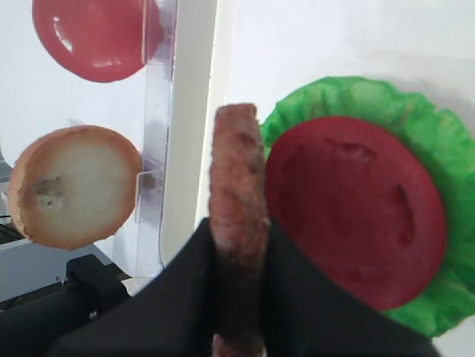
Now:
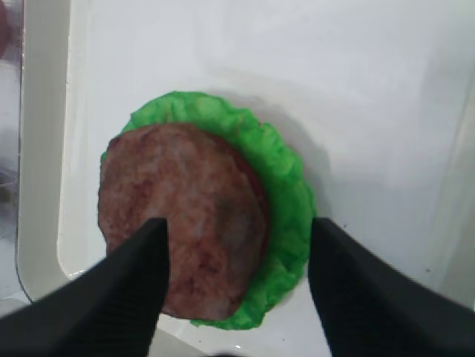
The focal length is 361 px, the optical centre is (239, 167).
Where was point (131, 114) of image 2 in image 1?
[276, 103]
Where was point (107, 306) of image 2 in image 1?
on the gripper
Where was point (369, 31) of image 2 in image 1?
out of view
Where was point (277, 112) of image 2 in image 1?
[454, 97]
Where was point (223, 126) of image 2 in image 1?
[386, 113]
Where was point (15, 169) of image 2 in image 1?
[162, 159]
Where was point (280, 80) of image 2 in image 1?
[460, 58]
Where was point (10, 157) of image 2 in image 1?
[158, 148]
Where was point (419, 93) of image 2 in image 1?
out of view
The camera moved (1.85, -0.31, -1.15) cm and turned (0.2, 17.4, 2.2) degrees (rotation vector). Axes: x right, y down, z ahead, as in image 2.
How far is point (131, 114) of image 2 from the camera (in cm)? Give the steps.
Match in image 1: (276, 103)
Lens distortion: small
Without the rotation = (276, 103) rotated by (-0.2, -17.4, -2.2) degrees = (163, 104)
Disparity in x = 163 - 131 = 32 px
Pixels from centre = 163 - 239 = -76 px
Depth = (focal length · move right - pixels from centre · move ahead) / disparity = (361 · 1.85 - (-76) · (-1.15)) / 32 = (667.85 - 87.4) / 32 = 580.45 / 32 = 18.1 cm
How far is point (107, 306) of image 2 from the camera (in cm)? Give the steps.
Match in image 1: it moves with the camera, so can't triangulate
Depth ≈ 7.0 cm
